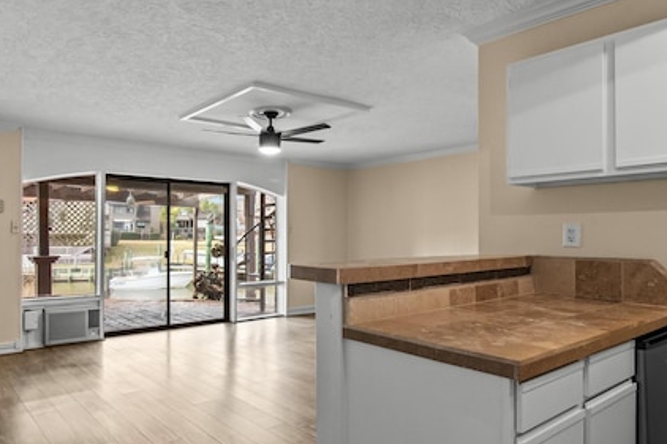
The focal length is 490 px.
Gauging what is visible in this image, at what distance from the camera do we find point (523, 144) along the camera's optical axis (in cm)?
276

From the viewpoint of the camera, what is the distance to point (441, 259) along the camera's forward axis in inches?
93.1

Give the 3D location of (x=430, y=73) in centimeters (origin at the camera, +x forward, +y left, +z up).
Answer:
(401, -74, 115)

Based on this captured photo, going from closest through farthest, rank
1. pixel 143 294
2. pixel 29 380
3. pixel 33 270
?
pixel 29 380 → pixel 33 270 → pixel 143 294

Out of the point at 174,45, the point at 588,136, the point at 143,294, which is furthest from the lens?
the point at 143,294

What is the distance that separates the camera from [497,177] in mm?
3140

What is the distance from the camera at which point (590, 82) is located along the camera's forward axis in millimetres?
2541

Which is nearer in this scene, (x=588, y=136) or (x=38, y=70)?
(x=588, y=136)

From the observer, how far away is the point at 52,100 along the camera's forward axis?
4.27m

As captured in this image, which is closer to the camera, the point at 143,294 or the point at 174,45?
the point at 174,45

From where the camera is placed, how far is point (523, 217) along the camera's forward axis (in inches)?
120

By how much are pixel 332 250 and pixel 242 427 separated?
17.8 feet

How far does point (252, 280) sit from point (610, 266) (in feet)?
18.8

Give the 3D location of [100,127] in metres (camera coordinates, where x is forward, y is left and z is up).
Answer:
(5.33, 2.63, 1.06)

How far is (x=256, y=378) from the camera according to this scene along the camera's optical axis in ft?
14.1

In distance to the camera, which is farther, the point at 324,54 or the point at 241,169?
the point at 241,169

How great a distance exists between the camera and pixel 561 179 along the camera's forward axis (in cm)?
266

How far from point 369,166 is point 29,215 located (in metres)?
5.18

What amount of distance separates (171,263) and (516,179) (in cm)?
509

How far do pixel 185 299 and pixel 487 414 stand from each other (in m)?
6.04

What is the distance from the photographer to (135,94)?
4193 millimetres

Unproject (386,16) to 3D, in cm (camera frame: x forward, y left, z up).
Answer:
(298, -29, 119)

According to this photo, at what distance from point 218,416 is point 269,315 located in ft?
14.4
